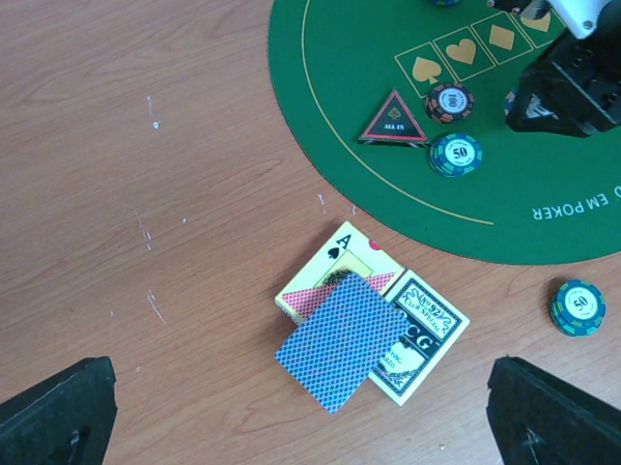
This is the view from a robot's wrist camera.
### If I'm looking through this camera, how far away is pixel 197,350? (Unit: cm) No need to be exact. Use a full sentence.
Measured from the camera, pixel 197,350 is 34 centimeters away.

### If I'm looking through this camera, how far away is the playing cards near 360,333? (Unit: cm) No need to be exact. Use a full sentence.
Measured from the camera, the playing cards near 360,333 is 31 centimeters away.

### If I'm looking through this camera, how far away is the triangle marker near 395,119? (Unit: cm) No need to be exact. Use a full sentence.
Measured from the camera, the triangle marker near 395,119 is 39 centimeters away.

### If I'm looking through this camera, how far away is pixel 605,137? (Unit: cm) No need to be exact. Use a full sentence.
Measured from the camera, pixel 605,137 is 40 centimeters away.

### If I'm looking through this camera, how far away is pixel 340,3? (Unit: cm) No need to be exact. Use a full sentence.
Measured from the camera, pixel 340,3 is 44 centimeters away.

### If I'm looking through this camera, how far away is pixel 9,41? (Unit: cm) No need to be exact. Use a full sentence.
Measured from the camera, pixel 9,41 is 43 centimeters away.

